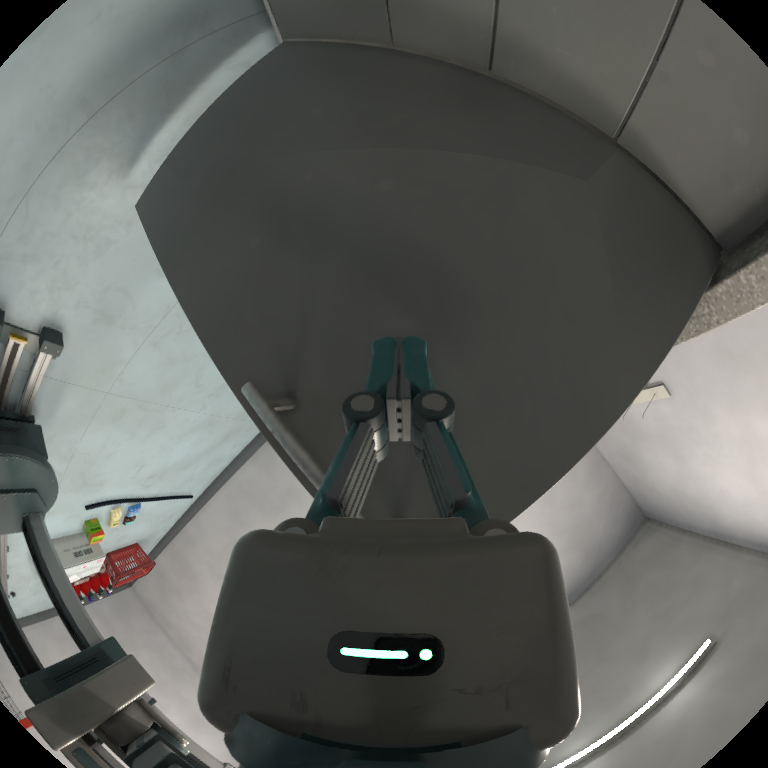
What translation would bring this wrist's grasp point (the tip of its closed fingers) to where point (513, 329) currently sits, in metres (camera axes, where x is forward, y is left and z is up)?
(0.051, -0.080, 0.032)

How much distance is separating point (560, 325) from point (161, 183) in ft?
1.930

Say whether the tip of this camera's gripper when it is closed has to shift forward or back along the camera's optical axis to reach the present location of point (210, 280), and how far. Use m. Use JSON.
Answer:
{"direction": "forward", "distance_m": 0.132}

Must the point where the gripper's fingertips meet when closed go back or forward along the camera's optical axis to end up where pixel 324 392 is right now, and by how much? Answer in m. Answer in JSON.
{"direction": "forward", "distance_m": 0.092}

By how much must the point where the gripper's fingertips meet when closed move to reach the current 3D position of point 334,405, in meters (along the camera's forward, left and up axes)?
(0.090, 0.045, -0.021)

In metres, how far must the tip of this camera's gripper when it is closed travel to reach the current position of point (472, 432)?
0.089

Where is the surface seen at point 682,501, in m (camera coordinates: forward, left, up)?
(1.085, -1.840, -0.724)

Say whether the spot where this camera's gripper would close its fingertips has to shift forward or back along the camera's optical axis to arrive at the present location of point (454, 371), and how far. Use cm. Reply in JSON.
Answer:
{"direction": "forward", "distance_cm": 6.4}

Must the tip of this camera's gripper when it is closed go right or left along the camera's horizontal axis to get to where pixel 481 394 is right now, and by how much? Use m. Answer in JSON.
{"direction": "right", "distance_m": 0.058}

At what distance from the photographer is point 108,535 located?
4.039ft

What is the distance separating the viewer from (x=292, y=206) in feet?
0.780

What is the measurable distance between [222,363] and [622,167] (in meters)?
0.412

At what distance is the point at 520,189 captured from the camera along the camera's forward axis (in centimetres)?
18.0

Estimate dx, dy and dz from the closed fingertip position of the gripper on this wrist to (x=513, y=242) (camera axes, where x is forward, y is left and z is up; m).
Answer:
(0.049, -0.085, 0.097)

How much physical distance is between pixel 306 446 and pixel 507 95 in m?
0.379

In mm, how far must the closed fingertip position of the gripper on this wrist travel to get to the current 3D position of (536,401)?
108

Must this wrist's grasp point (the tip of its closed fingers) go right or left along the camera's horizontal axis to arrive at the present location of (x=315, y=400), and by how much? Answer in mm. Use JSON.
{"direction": "left", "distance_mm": 61}

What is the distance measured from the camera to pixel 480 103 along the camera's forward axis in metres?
0.183

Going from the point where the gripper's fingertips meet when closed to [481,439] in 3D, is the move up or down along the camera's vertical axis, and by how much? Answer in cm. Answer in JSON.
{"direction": "down", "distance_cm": 4.2}

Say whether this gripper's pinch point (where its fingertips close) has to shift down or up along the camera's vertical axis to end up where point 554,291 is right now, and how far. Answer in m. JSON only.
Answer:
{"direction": "up", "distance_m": 0.059}
